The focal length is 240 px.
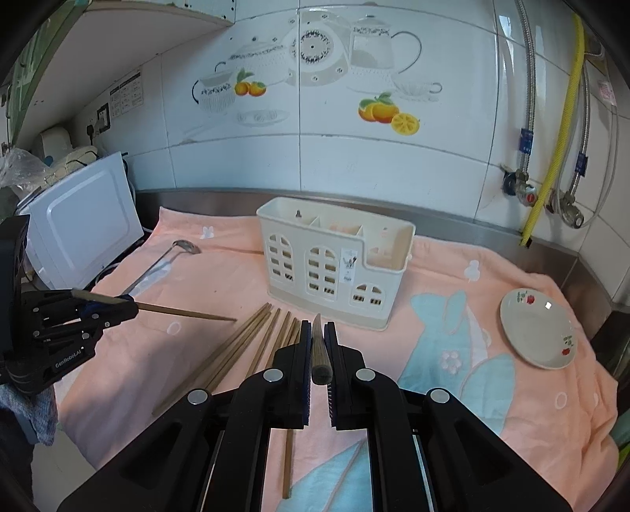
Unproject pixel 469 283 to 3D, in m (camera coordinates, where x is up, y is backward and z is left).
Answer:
(-0.029, -0.388, -0.291)

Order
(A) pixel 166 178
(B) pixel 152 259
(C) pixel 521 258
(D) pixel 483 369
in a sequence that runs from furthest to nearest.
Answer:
(A) pixel 166 178 → (B) pixel 152 259 → (C) pixel 521 258 → (D) pixel 483 369

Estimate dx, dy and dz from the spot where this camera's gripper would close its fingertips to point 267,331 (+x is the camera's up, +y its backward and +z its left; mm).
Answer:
(-51, -192, 65)

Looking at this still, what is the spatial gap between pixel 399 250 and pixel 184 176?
492mm

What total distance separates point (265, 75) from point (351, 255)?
1.127ft

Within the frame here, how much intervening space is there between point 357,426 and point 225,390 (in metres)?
0.240

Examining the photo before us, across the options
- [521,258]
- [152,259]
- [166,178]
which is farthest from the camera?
[166,178]

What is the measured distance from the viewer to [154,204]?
1.734ft

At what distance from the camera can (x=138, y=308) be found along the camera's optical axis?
18.4 cm

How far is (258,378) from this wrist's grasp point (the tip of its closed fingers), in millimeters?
59

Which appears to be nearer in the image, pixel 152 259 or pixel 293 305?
pixel 293 305

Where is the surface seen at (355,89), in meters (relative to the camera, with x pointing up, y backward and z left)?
(0.277, -0.300, -0.064)

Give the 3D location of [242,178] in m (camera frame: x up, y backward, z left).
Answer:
(0.180, -0.449, 0.143)

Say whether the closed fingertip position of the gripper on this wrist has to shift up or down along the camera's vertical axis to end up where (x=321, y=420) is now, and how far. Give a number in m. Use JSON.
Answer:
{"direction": "down", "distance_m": 0.129}

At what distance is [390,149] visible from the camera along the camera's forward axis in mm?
346

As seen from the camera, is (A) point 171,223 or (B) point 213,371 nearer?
(B) point 213,371

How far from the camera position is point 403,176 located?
1.203 ft

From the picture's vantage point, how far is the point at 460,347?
0.954 feet

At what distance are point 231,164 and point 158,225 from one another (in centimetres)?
27.6

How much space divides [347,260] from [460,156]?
268 mm

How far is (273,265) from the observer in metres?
0.338

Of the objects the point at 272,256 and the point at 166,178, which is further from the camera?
the point at 166,178

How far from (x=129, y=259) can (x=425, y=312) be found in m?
0.584

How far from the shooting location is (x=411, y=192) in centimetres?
37.8

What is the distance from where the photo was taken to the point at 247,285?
396 millimetres

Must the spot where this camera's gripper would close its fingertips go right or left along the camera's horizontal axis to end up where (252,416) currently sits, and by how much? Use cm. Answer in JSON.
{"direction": "left", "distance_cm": 1.8}

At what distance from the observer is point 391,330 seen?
325 mm
